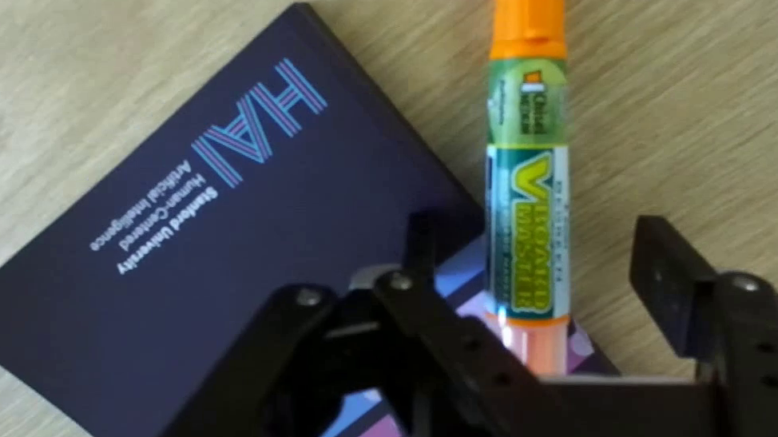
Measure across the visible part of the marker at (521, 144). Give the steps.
Real span ≈ 1.9 cm
Opposite edges: (488, 144), (566, 144)
Apparent span = 566 − 488 = 78 px
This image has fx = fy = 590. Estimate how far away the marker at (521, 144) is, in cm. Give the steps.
Distance from the camera = focal length × real span ÷ apparent span = 590 × 1.9 ÷ 78 = 14.4 cm
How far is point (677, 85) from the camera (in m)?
0.16
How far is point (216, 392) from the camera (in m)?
0.09
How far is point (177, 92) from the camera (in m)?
0.16
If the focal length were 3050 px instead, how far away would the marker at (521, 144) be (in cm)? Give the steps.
Distance from the camera = focal length × real span ÷ apparent span = 3050 × 1.9 ÷ 78 = 74.3 cm
